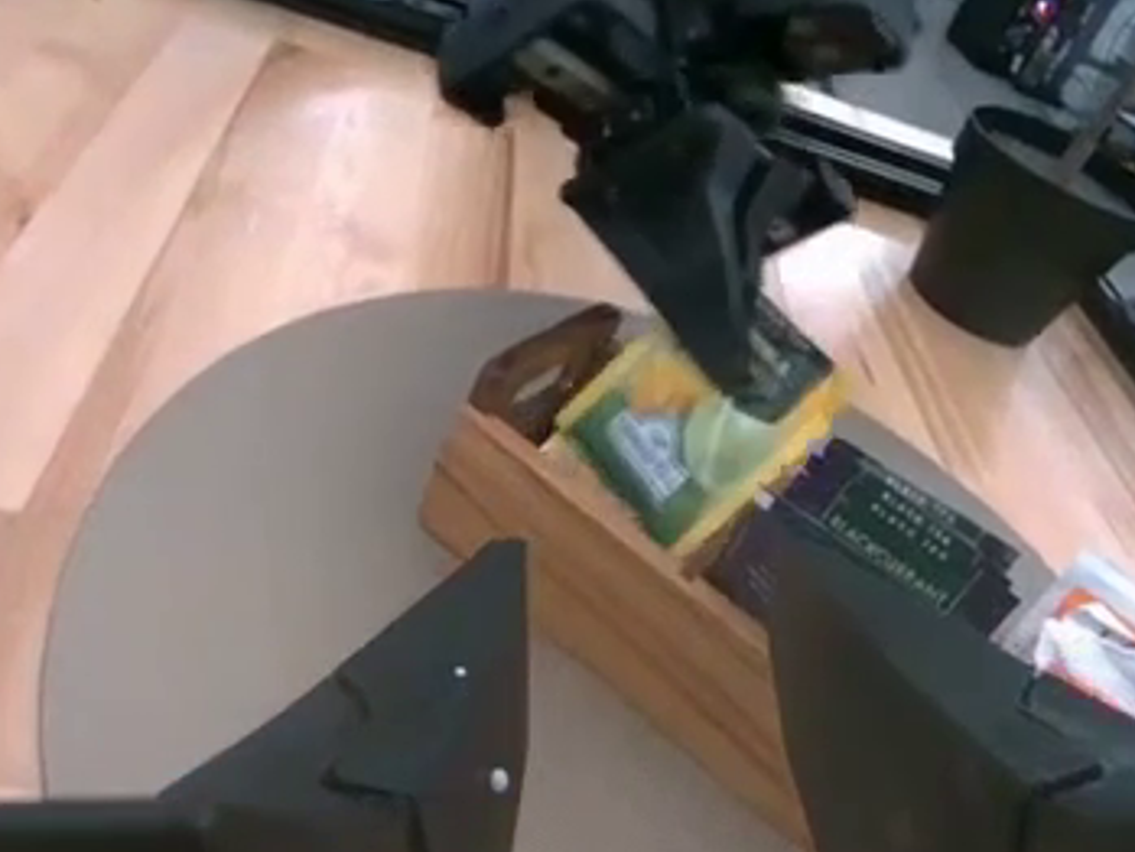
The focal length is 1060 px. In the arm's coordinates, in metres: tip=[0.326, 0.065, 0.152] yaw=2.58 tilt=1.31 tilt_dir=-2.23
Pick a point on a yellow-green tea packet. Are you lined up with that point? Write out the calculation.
Yellow-green tea packet: pixel (678, 434)
Going straight down, the gripper lands: below the picture
Offset right in the picture ≈ 0.062 m
Offset up in the picture ≈ 0.181 m
Picture right, in the arm's axes = (cos(yaw), sin(yaw)) = (cos(2.58), sin(2.58)) = (-0.846, 0.533)
Picture up, in the arm's axes = (-sin(yaw), cos(yaw)) = (-0.533, -0.846)
Move = offset right × picture right + offset up × picture up = 0.062 × (-0.846, 0.533) + 0.181 × (-0.533, -0.846) = (-0.149, -0.120) m
New position = tip + move = (0.326, 0.065) + (-0.149, -0.120) = (0.177, -0.055) m
Length of the move = √((-0.149)² + (-0.120)²) = 0.191 m
Lined up (within 0.02 m)? 0.191 ≥ 0.02, so no
